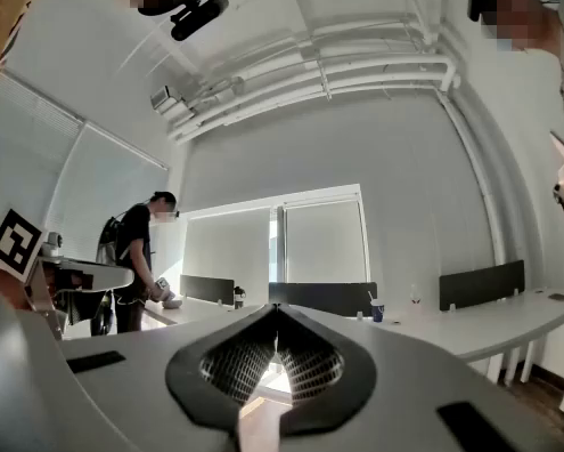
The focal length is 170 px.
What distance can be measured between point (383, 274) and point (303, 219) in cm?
82.7

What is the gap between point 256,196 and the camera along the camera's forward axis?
1.635 metres

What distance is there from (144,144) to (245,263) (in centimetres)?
185.5

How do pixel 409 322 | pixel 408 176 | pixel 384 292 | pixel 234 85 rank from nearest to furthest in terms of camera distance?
pixel 409 322, pixel 384 292, pixel 408 176, pixel 234 85

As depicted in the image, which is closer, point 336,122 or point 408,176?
point 408,176

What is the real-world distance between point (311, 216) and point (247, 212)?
26.63 inches

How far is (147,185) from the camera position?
1.685m

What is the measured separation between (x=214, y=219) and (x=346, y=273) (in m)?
1.523

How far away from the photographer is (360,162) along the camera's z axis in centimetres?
136.0

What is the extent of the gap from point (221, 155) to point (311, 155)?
1.142 meters

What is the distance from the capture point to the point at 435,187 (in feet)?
3.617

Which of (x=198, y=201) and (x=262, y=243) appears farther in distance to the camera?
(x=198, y=201)

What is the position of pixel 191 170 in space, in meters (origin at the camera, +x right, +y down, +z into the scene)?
(-1.231, -0.747, 2.114)

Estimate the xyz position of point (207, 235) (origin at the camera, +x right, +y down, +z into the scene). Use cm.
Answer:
(-86.9, 12.0, 192.7)

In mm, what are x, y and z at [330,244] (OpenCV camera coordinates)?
(429, 167, 1477)

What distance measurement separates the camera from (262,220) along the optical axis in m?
1.718

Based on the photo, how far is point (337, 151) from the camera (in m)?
1.451

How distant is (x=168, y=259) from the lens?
6.098 feet

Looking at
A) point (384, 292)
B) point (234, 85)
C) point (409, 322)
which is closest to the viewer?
point (409, 322)

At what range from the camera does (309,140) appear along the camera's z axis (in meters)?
1.576

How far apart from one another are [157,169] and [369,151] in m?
2.376

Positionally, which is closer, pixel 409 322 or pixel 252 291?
pixel 409 322

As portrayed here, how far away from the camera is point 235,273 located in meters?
1.691
